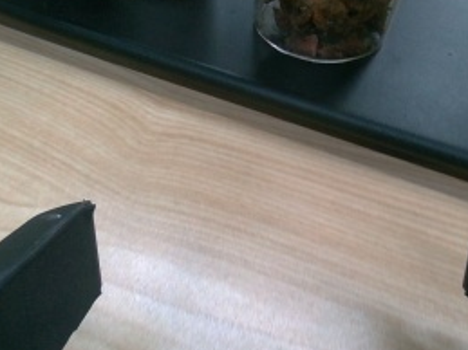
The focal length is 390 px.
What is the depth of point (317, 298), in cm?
11.8
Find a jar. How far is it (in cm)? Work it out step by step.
Location: (322, 11)
Edges: (255, 17), (387, 17)
Size in pixels = 387 − 255 = 132 px
Physical size ≈ 5.7 cm
Depth = focal length × physical size / size in pixels = 390 × 5.7 / 132 = 16.8 cm
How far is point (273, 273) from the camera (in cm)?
12.2
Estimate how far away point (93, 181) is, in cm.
14.1
